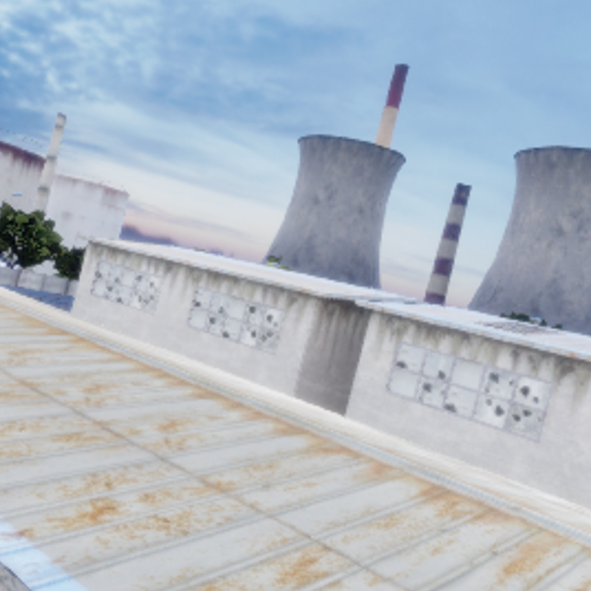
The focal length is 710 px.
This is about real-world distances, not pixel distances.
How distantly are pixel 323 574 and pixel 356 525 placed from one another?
1365 mm

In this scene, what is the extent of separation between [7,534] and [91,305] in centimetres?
3480

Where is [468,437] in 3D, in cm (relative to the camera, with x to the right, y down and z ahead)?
(576, 504, 2702)

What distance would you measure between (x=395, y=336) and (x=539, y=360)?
203 inches

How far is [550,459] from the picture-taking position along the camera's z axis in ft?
83.8

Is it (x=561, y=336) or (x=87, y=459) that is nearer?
(x=87, y=459)

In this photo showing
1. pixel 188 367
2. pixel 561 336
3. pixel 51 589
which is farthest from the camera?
pixel 561 336

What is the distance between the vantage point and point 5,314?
15.6m

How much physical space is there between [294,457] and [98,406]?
2.94 m

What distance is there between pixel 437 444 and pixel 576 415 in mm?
4696

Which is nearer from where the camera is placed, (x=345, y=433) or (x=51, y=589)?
(x=51, y=589)

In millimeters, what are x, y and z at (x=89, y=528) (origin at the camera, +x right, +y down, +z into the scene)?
(-1982, 2236, 6531)

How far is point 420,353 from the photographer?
33478mm

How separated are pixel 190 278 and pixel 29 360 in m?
23.5

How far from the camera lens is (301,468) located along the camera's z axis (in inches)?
377

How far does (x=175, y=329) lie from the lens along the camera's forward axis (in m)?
35.6

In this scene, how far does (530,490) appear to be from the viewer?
14.9 metres

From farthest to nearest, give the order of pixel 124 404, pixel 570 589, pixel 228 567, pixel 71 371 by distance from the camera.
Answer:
pixel 71 371 → pixel 124 404 → pixel 570 589 → pixel 228 567

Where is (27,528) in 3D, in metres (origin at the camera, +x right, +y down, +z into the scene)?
(-2.49, 2.18, 6.23)

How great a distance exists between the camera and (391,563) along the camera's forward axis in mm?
7420

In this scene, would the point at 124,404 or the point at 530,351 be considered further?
the point at 530,351

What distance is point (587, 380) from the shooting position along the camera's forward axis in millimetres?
25279

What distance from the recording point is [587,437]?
25053 mm
